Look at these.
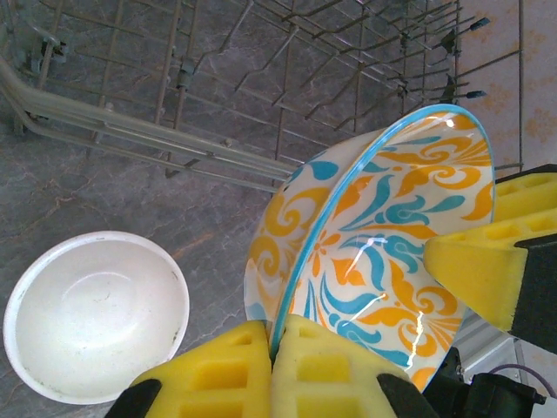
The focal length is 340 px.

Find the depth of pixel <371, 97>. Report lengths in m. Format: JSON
{"estimate_m": 0.501}
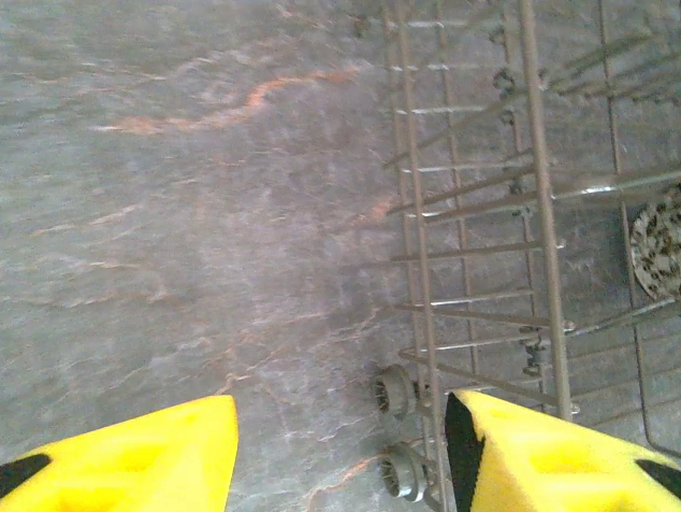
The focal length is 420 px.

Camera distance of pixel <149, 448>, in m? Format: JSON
{"estimate_m": 0.071}
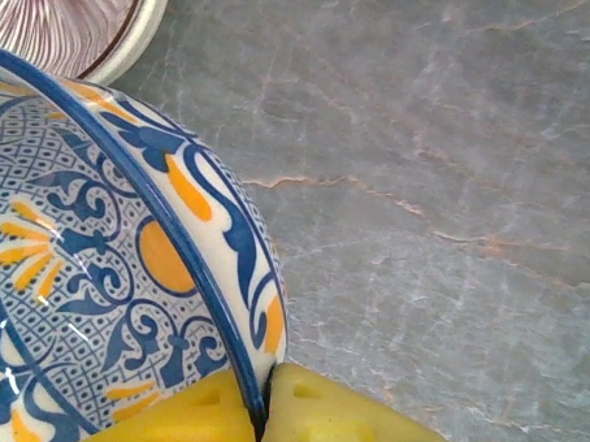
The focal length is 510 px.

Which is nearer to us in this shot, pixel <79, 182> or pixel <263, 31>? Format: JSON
{"estimate": "pixel <79, 182>"}
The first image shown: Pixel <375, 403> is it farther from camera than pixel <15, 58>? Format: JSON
{"estimate": false}
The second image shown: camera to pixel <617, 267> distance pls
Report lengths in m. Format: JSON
{"estimate_m": 0.395}
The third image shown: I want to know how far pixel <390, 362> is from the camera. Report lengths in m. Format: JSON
{"estimate_m": 0.256}
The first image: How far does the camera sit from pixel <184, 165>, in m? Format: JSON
{"estimate_m": 0.333}
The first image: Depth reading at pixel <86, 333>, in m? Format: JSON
{"estimate_m": 0.268}
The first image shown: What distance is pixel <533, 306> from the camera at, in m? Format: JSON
{"estimate_m": 0.119}
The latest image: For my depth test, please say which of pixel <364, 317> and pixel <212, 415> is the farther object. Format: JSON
{"estimate": "pixel <364, 317>"}
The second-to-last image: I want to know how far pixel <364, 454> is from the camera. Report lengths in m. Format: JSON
{"estimate_m": 0.288}
